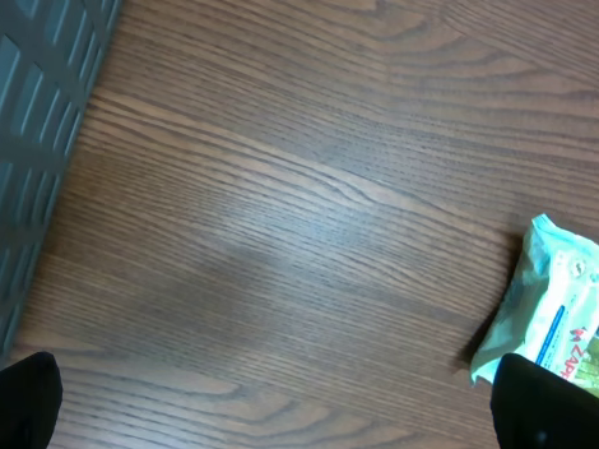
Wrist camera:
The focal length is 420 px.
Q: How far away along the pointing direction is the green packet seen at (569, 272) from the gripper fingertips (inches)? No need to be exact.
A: ~6 in
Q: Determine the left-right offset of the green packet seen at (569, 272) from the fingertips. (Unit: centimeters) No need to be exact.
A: right 20 cm
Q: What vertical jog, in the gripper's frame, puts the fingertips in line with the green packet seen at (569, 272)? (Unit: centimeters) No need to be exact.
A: down 7 cm
